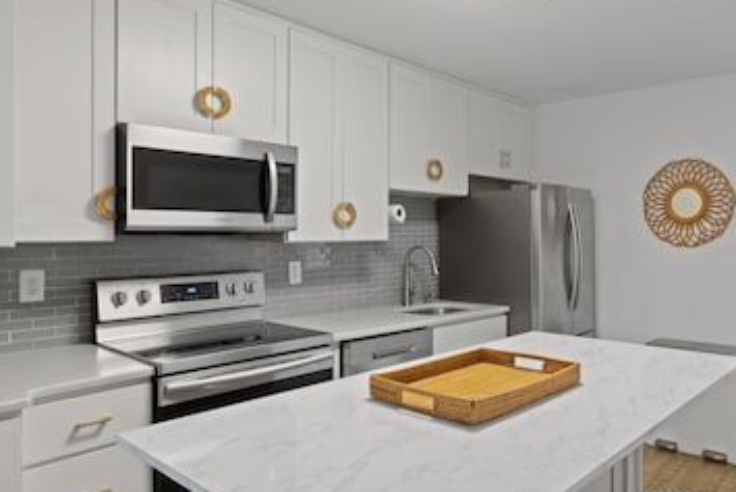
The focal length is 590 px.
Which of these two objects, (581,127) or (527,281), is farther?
(581,127)

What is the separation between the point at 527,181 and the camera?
171 inches

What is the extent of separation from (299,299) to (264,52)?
4.15 feet

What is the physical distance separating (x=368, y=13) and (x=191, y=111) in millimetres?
876

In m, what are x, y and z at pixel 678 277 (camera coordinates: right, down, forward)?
(2.02, 0.20, 3.59)

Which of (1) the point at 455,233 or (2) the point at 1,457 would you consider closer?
(2) the point at 1,457

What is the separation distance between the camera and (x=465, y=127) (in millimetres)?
3767

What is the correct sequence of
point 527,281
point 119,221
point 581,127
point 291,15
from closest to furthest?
1. point 119,221
2. point 291,15
3. point 527,281
4. point 581,127

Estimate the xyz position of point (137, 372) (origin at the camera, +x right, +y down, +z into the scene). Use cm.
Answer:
(-73, 41, 207)

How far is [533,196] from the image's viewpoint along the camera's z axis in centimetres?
349

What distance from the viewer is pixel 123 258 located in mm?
2626

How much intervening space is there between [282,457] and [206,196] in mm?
1582

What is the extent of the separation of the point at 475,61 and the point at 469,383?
2.33 metres

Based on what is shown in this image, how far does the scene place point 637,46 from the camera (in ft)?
9.73

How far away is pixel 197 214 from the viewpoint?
2.47 m

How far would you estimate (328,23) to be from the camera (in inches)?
112

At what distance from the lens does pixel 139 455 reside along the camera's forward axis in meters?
1.19

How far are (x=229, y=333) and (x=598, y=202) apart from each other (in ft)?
8.70

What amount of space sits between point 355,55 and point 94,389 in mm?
1974

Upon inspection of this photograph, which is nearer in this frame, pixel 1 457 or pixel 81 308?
pixel 1 457

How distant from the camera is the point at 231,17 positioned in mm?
2617

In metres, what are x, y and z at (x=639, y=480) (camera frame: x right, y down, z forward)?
(0.89, 0.76, 1.82)

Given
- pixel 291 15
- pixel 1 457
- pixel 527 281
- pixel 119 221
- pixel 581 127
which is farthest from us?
pixel 581 127
